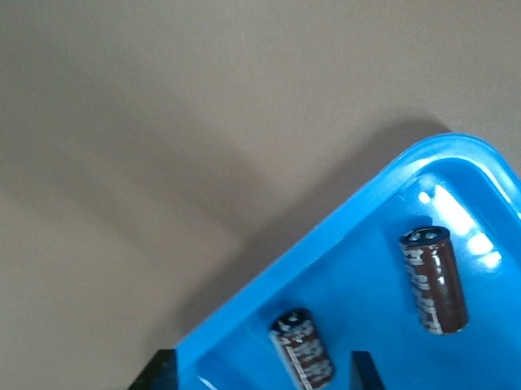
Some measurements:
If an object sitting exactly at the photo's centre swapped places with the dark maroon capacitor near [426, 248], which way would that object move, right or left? Right.
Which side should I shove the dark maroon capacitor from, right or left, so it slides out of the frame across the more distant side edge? Right.
